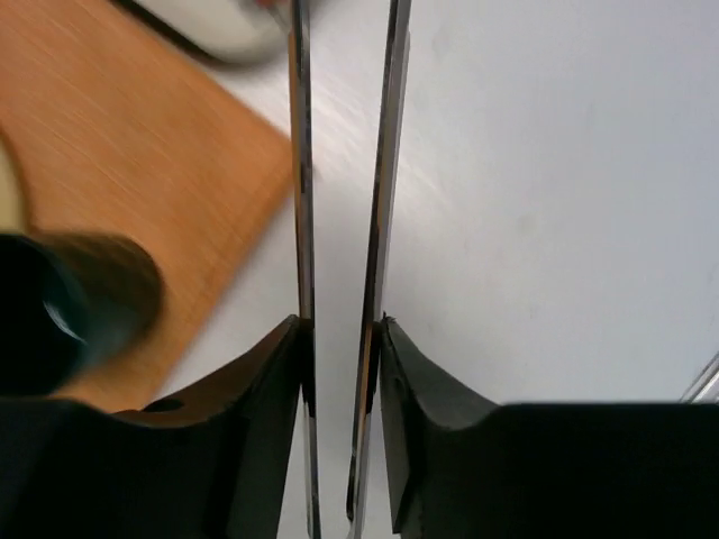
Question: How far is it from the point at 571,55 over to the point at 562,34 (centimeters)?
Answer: 1.4 cm

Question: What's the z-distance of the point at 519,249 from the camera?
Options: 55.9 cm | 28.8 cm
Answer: 28.8 cm

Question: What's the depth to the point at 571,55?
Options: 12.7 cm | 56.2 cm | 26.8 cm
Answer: 26.8 cm

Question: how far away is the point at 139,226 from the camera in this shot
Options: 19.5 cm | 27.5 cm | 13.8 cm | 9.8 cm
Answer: 27.5 cm

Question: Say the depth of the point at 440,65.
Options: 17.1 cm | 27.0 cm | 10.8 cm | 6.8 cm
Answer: 27.0 cm

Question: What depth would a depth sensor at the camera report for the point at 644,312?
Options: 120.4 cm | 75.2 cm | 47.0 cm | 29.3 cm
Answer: 29.3 cm

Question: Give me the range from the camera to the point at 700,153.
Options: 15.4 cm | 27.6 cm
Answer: 27.6 cm

